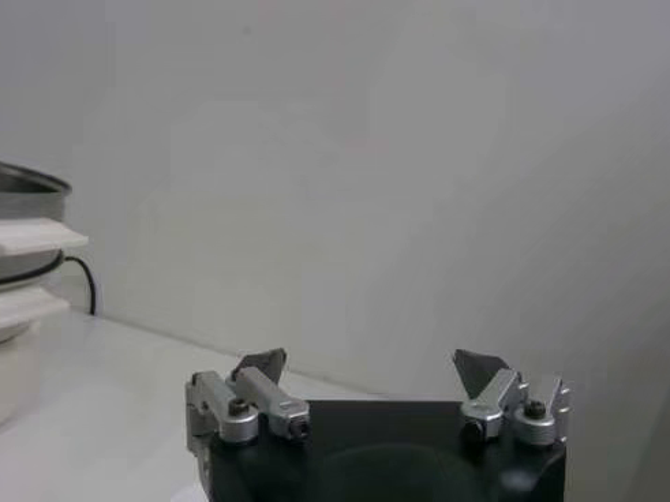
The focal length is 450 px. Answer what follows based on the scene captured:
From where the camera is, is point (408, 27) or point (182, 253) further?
point (182, 253)

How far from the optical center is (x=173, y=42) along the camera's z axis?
0.641m

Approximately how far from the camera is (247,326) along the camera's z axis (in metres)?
0.670

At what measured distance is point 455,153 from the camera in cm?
58.9

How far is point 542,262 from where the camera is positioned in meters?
0.585

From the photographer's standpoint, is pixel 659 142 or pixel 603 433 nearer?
pixel 659 142

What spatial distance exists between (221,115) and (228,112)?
11mm

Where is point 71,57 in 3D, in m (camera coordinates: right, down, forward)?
(-0.387, -0.284, 0.668)

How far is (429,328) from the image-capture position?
0.623m

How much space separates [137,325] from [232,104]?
0.366 m

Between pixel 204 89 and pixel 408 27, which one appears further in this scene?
pixel 204 89

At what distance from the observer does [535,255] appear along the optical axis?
585mm

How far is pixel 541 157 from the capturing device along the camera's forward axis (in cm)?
57.0

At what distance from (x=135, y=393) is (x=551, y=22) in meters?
0.676

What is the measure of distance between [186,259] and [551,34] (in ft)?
1.918

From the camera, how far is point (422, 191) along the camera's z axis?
23.70 inches

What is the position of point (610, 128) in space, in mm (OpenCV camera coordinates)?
(350, -155, 551)

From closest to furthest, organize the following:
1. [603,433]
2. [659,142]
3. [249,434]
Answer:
[249,434] < [659,142] < [603,433]

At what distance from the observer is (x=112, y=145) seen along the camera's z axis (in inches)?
26.44

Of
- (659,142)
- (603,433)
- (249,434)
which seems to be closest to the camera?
(249,434)

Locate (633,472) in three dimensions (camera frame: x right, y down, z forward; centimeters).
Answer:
(41.4, 30.7, 59.7)

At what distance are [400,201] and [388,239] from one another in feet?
0.180

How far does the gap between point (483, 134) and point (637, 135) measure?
0.189 m
